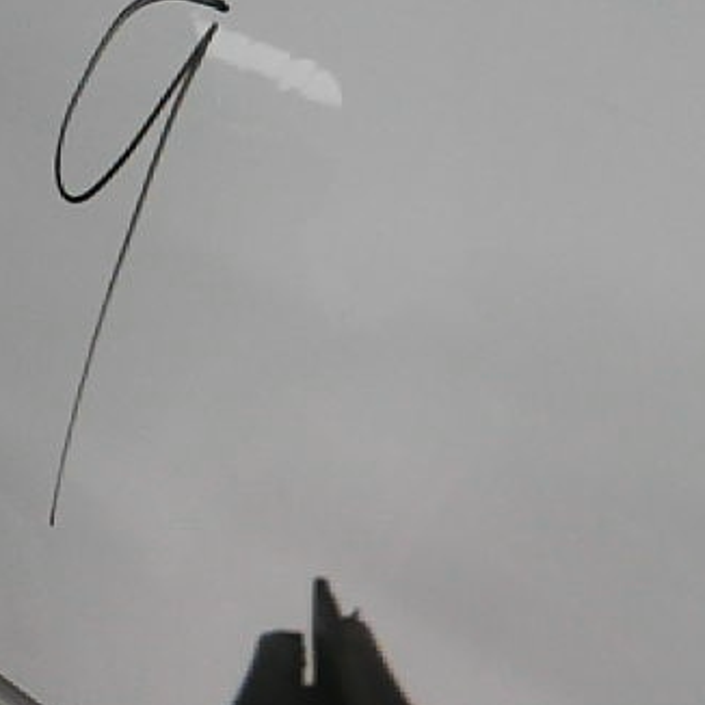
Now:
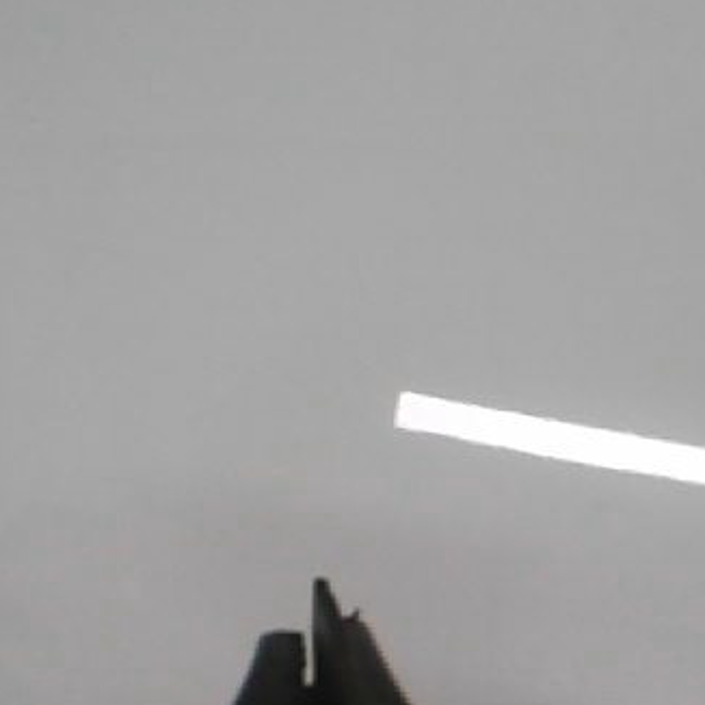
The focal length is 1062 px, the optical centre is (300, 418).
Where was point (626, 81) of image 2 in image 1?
out of view
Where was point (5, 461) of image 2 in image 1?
[474, 315]
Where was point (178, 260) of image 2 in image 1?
out of view
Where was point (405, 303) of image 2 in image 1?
out of view
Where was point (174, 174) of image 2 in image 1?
out of view
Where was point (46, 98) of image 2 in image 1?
out of view
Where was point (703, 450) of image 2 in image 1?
out of view
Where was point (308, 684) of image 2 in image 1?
on the gripper
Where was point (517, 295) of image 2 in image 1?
out of view
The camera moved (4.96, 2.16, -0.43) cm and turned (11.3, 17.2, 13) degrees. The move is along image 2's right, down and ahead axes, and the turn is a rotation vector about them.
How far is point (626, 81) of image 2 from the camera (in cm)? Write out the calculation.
Same point in image 1: out of view, so can't triangulate
Depth ≈ 33.8 cm
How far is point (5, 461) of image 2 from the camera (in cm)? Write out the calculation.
Same point in image 1: (474, 315)
Lens distortion: small
With the camera's turn undone = (474, 315) rotated by (-11.3, -17.2, -13) degrees = (151, 525)
Disparity in x = 151 - 5 = 146 px
Pixels from centre = 151 - 300 = -149 px
Depth = (focal length · move right - pixels from centre · move ahead) / disparity = (1062 · 4.96 - (-149) · (-0.43)) / 146 = (5267.52 - 64.07) / 146 = 5203.45 / 146 = 35.6 cm
